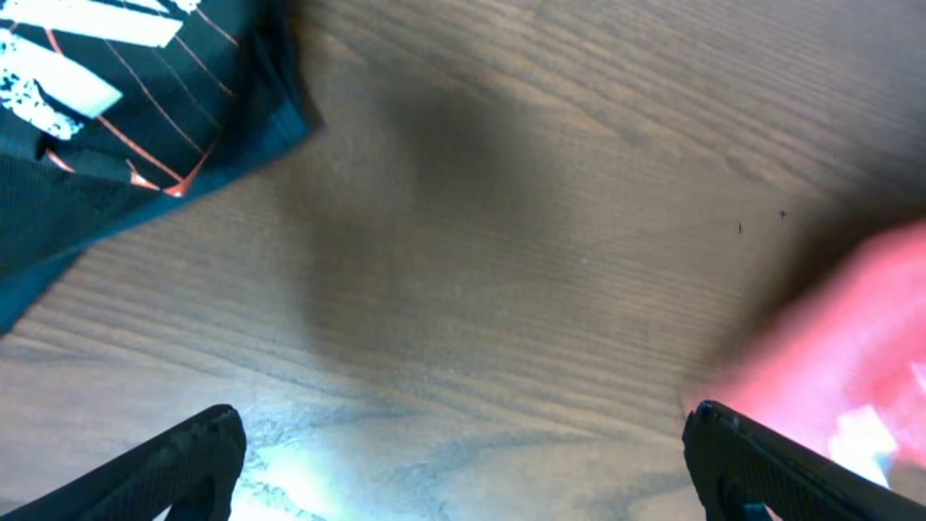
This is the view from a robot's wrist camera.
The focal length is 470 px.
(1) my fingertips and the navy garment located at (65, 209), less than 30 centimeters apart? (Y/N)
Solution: Y
